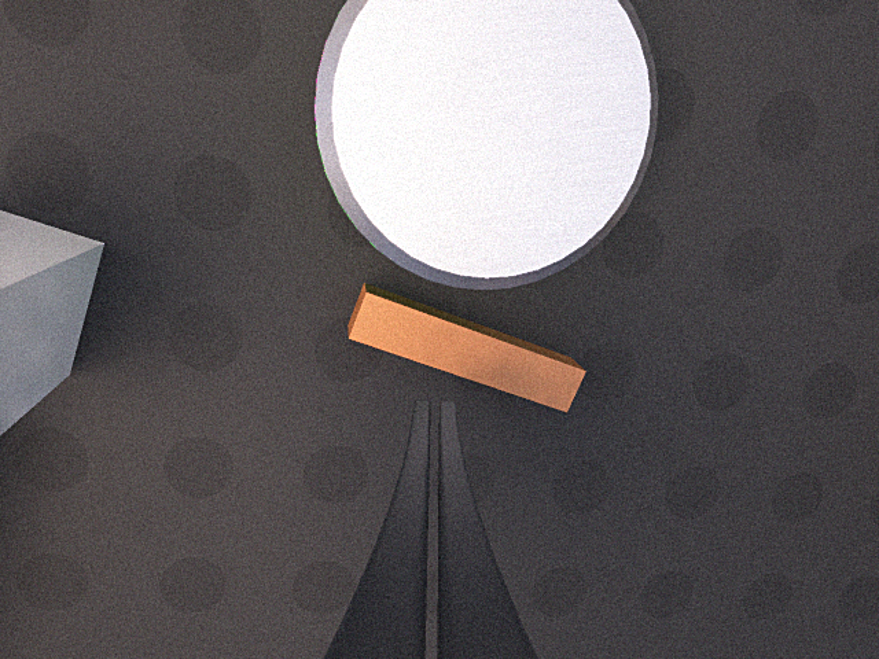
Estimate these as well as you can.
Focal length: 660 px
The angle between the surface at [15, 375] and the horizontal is 90°.
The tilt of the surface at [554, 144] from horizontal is 0°.
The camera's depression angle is 72°.
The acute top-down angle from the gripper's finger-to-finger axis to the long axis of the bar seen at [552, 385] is 21°.
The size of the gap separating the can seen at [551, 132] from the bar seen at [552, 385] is 1.2 cm.
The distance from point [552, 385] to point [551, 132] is 7.7 cm.
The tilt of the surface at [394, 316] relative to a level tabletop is 0°.
